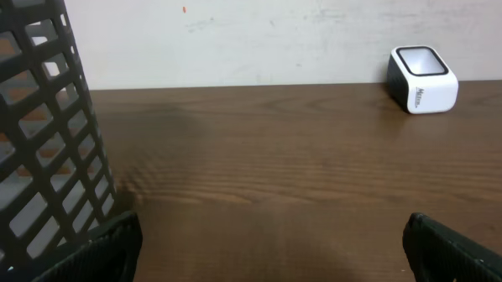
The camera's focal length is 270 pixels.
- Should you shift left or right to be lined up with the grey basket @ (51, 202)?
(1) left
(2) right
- (1) left
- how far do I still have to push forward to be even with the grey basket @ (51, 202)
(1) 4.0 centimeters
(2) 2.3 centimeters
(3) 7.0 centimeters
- (3) 7.0 centimeters
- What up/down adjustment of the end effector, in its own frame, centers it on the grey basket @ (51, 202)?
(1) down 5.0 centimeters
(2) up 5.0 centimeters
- (1) down 5.0 centimeters
